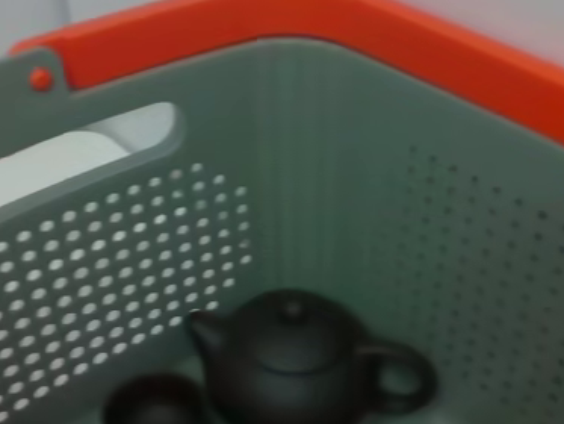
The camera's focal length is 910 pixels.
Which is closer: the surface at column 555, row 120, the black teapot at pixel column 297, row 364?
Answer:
The surface at column 555, row 120 is closer.
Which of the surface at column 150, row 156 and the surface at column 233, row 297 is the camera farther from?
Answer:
It's the surface at column 233, row 297.
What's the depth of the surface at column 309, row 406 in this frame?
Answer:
About 40.9 centimeters from the camera.
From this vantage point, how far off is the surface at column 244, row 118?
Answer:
Estimated at 40.7 centimeters.
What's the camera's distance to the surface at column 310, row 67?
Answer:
39.2 centimeters.
